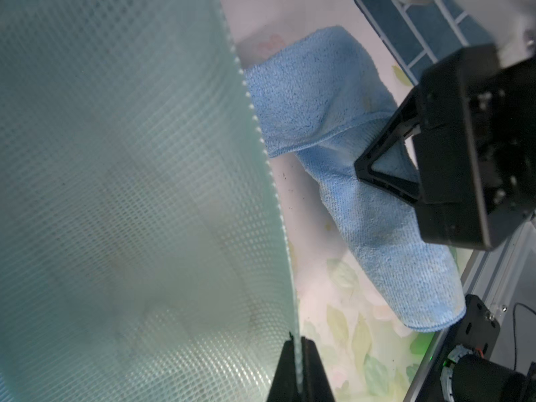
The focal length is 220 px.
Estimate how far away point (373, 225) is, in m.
0.169
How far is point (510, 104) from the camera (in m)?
0.077
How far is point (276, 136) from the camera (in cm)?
15.3
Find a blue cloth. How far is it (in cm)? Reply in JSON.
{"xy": [332, 104], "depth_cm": 14.9}
